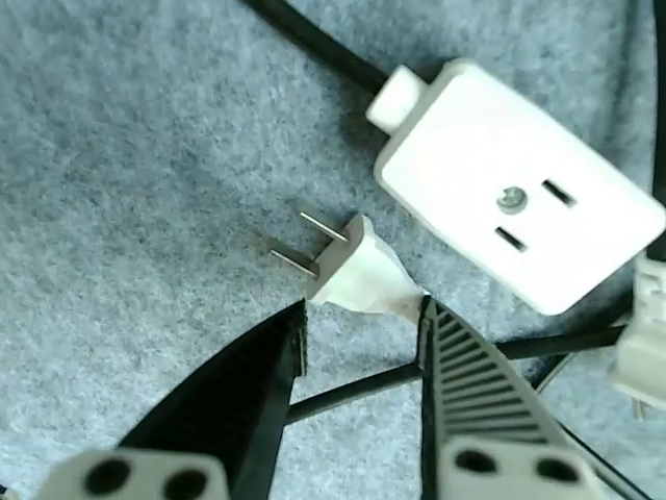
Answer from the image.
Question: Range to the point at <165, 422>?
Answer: 85mm

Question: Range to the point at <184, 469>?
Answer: 72mm

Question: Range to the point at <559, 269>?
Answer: 89mm

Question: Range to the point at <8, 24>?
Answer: 99mm

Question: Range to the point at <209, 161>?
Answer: 111mm

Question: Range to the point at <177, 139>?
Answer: 109mm

